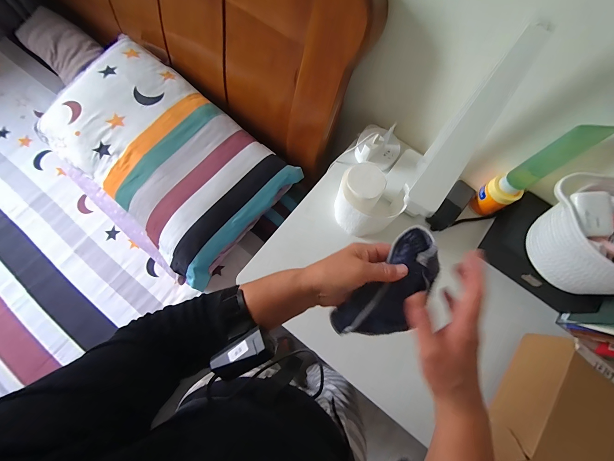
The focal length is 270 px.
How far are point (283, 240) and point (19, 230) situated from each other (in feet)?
3.337

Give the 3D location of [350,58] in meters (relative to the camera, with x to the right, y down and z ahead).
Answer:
(0.090, -0.359, 0.567)

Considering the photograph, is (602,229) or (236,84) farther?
(236,84)

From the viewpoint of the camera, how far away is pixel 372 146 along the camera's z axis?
0.682 m

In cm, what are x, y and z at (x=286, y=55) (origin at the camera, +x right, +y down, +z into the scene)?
(-5.2, -44.2, 68.6)

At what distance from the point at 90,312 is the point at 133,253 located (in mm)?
230

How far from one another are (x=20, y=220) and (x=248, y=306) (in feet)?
3.865

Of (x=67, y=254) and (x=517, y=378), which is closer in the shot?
(x=517, y=378)

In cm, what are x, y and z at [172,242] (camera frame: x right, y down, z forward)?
(-35.4, 3.1, 71.5)

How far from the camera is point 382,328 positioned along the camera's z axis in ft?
1.094

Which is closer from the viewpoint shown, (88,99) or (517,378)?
(517,378)

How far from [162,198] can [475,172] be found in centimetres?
83.7

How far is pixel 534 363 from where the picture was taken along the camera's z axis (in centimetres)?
55.5

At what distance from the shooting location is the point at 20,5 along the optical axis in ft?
4.190

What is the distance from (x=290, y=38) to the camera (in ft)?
2.127

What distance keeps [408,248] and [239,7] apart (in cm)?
71.1

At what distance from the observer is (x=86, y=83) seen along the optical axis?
31.50 inches

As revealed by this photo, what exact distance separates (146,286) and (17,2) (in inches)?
60.55

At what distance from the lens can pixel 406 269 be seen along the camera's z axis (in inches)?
12.24

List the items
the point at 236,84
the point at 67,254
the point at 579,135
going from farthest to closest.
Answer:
the point at 67,254, the point at 236,84, the point at 579,135

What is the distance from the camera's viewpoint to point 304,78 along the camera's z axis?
66.0 centimetres

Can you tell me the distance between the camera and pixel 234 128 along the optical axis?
79.7 cm

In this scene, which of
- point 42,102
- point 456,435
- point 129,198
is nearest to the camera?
point 456,435
